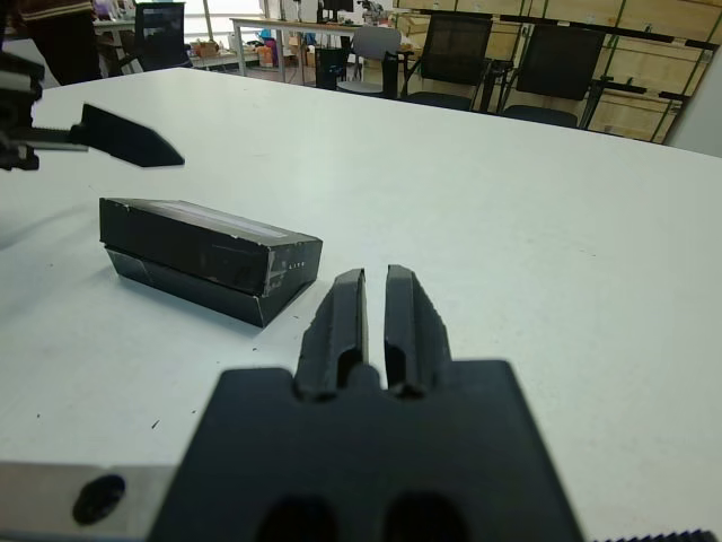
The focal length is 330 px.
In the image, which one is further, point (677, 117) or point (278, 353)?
point (677, 117)

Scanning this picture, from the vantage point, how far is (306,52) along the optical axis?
10.441ft

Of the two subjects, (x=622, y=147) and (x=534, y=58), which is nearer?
(x=622, y=147)

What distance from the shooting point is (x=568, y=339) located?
181 mm

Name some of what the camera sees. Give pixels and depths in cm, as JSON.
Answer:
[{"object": "box", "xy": [204, 261], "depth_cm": 16.5}]

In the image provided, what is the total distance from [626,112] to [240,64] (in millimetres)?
2790

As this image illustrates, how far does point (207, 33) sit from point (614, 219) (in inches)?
154.60

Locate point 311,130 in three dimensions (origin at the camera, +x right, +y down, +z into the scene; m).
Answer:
(-0.080, -0.209, 0.439)

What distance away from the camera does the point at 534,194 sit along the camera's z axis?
12.64 inches

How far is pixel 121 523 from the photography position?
0.345 ft

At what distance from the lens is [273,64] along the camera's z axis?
3.231 metres

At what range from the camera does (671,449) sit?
136 mm

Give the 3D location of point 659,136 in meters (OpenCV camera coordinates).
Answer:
(1.535, -0.823, 1.759)

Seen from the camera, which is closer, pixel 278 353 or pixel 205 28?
pixel 278 353

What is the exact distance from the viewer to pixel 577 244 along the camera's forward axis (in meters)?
0.256

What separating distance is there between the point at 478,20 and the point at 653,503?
2.402 metres

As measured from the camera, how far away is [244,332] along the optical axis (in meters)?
0.171

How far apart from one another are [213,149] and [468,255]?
0.997 ft
